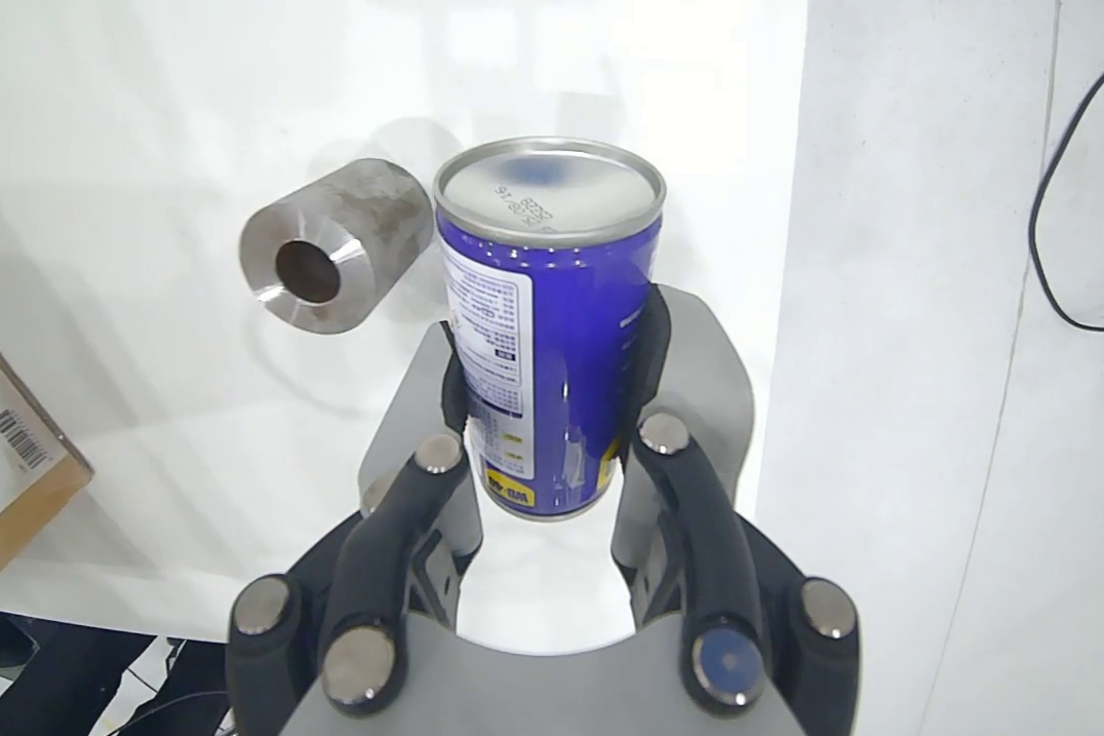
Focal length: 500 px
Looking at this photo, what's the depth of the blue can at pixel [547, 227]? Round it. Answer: 3 inches
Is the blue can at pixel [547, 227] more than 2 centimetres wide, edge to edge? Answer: yes
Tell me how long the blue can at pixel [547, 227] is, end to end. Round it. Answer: 3 inches
